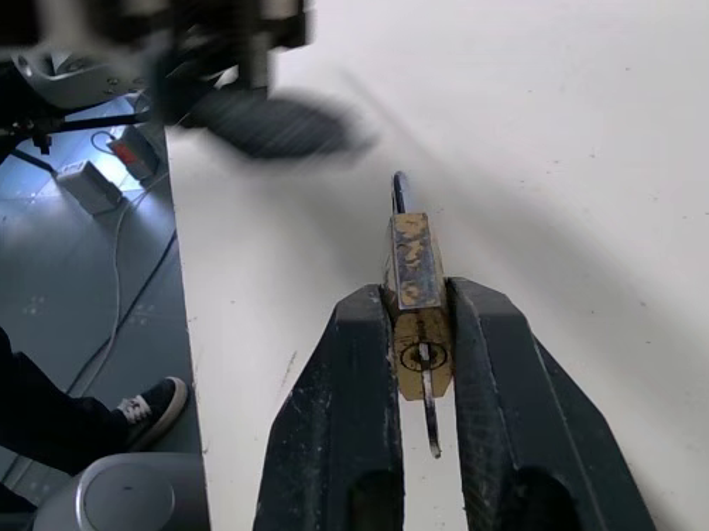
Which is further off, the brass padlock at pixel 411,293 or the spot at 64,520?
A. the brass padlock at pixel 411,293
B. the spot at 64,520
B.

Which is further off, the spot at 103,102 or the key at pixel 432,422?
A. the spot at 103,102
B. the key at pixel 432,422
A.

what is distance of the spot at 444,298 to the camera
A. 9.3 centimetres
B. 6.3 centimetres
A.

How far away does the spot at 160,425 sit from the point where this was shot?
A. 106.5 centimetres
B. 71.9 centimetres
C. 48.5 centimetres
A.

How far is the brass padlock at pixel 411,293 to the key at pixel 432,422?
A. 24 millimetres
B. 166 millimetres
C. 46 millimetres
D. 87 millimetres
A.

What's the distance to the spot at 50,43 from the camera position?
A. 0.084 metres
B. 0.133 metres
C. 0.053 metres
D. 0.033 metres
B.

